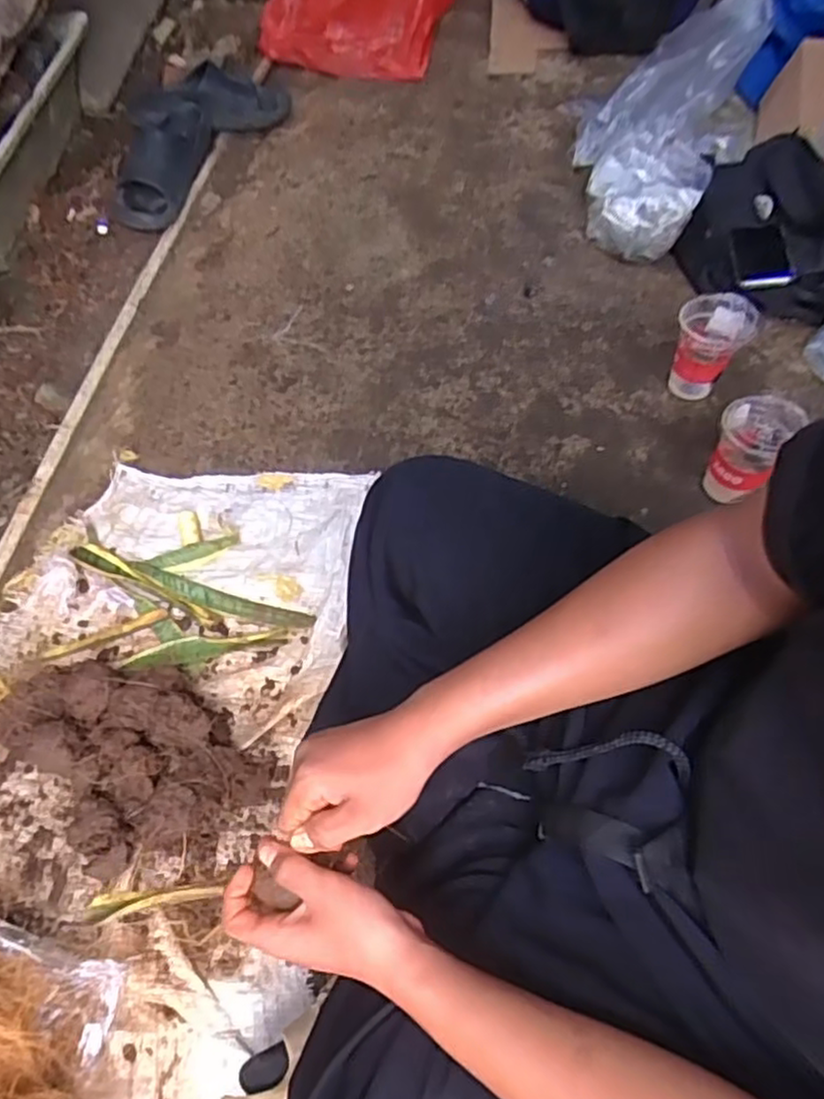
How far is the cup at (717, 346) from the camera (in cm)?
94.1
